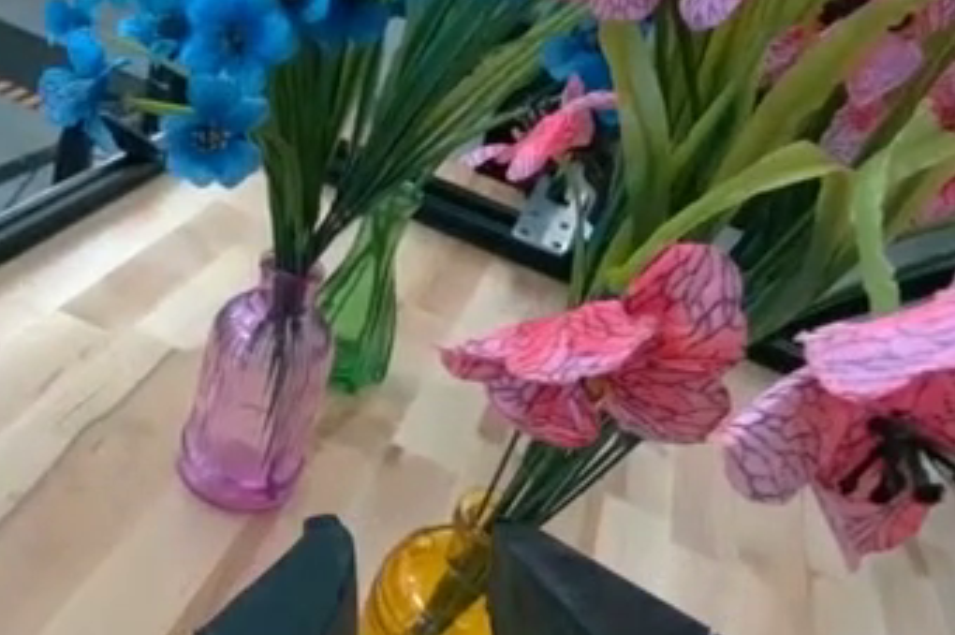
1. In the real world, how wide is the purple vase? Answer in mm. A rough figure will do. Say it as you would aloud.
sixty millimetres
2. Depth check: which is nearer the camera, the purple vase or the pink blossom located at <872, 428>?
the pink blossom
